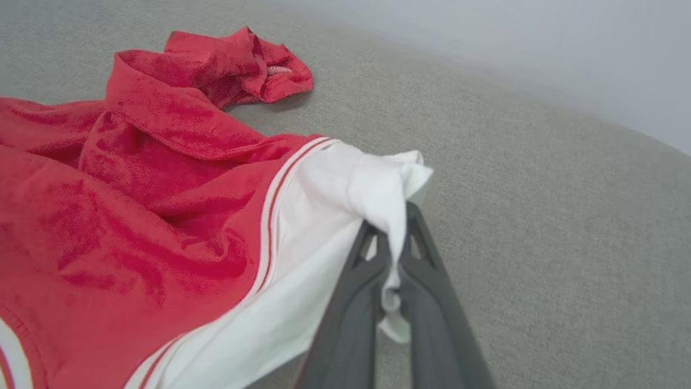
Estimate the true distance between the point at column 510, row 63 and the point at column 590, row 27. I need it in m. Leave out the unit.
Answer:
0.118
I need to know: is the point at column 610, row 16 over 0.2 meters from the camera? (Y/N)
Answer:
Y
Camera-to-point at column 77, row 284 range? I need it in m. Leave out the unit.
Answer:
0.217
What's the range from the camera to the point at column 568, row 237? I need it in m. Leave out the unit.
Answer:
0.279
